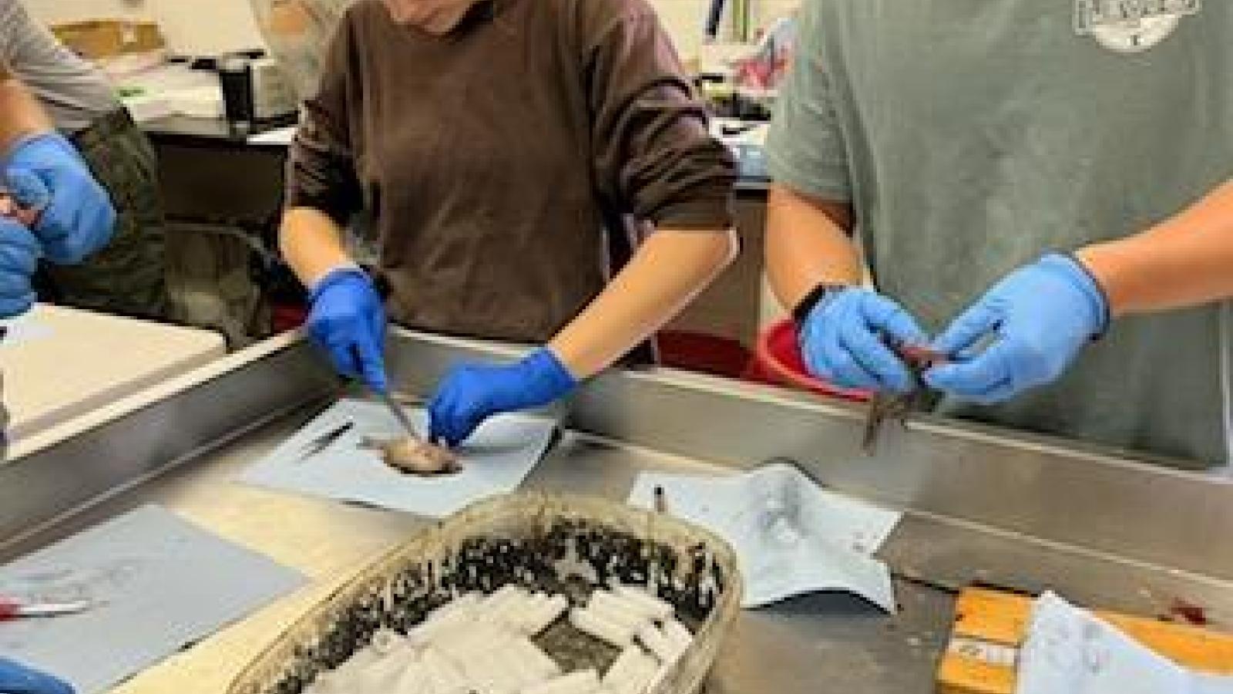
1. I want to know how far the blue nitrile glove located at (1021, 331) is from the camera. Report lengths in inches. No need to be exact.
around 74 in
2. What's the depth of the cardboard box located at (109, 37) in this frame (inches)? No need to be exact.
around 187 in
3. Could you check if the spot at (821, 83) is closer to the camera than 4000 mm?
yes
